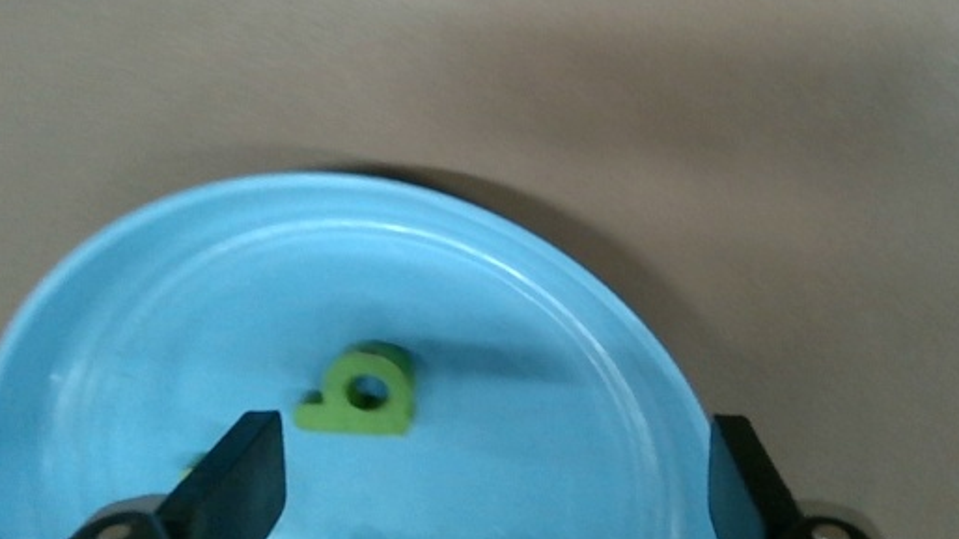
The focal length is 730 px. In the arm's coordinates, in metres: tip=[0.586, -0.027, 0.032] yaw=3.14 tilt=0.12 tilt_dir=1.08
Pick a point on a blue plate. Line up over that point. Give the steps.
Blue plate: pixel (107, 323)
Going straight down, the gripper lands at: (510, 383)
Gap right in the image ≈ -0.108 m
Gap up in the image ≈ 0.020 m
Image right, in the arm's axes = (cos(yaw), sin(yaw)) = (cos(3.14), sin(3.14)) = (-1.000, 0.002)
Image up, in the arm's axes = (-sin(yaw), cos(yaw)) = (-0.002, -1.000)
Move = gap right × image right + gap up × image up = -0.108 × (-1.000, 0.002) + 0.020 × (-0.002, -1.000) = (0.108, -0.020) m
Target = tip + move = (0.586, -0.027) + (0.108, -0.020) = (0.694, -0.047) m
Length of the move = √(0.108² + (-0.020)²) = 0.110 m
Lined up before moving (within 0.02 m)? 0.110 ≥ 0.02, so no
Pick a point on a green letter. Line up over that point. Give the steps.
Green letter: pixel (364, 392)
Going straight down, the gripper lands at: (510, 383)
Gap right in the image ≈ -0.041 m
Gap up in the image ≈ -0.003 m
Image right, in the arm's axes = (cos(yaw), sin(yaw)) = (cos(3.14), sin(3.14)) = (-1.000, 0.002)
Image up, in the arm's axes = (-sin(yaw), cos(yaw)) = (-0.002, -1.000)
Move = gap right × image right + gap up × image up = -0.041 × (-1.000, 0.002) + (-0.003) × (-0.002, -1.000) = (0.041, 0.003) m
Target = tip + move = (0.586, -0.027) + (0.041, 0.003) = (0.627, -0.024) m
Length of the move = √(0.041² + 0.003²) = 0.041 m
Lined up before moving (within 0.02 m)? 0.041 ≥ 0.02, so no
